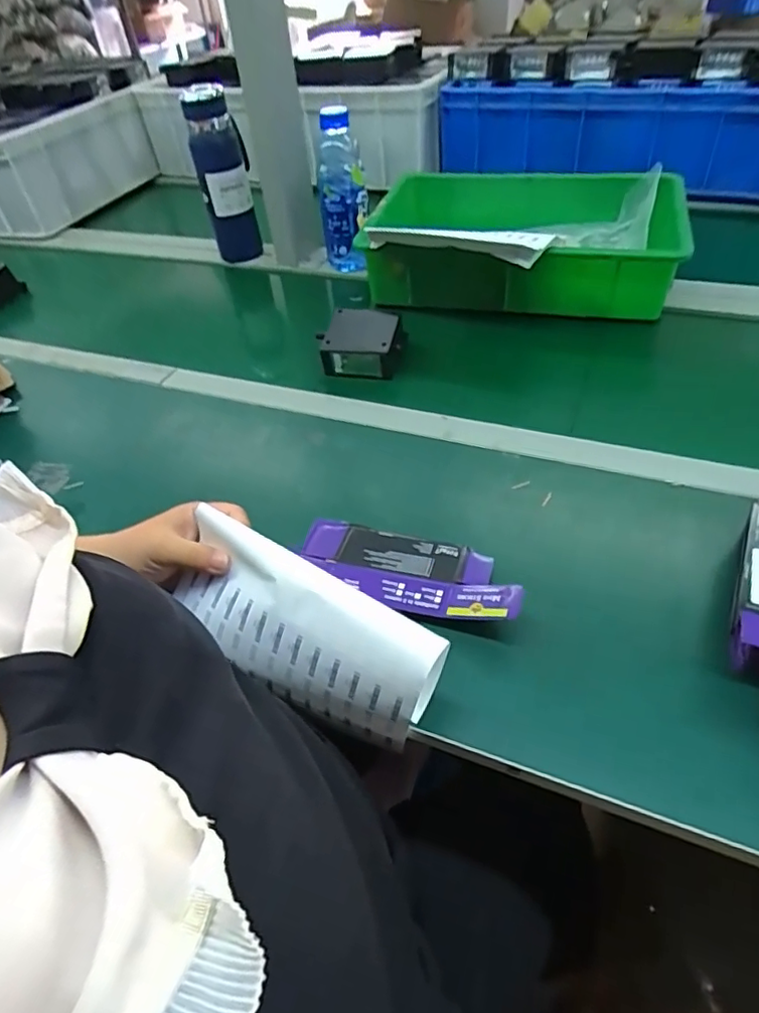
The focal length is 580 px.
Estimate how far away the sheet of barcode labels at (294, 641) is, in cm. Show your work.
Edge pixels: (184, 578), (423, 715)
Real span ≈ 19.8 cm
Span in the image = √((423 - 184)² + (715 - 578)²) = 275 px
Distance = focal length · real span / span in the image = 580 · 19.8 / 275 = 41.8 cm
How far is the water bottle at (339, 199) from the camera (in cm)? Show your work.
Edge pixels: (332, 106), (353, 272)
Real span ≈ 24.7 cm
Span in the image = √((353 - 332)² + (272 - 106)²) = 167 px
Distance = focal length · real span / span in the image = 580 · 24.7 / 167 = 85.8 cm
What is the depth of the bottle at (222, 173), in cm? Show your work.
Edge pixels: (200, 83), (248, 261)
Real span ≈ 29.0 cm
Span in the image = √((248 - 200)² + (261 - 83)²) = 184 px
Distance = focal length · real span / span in the image = 580 · 29.0 / 184 = 91.4 cm
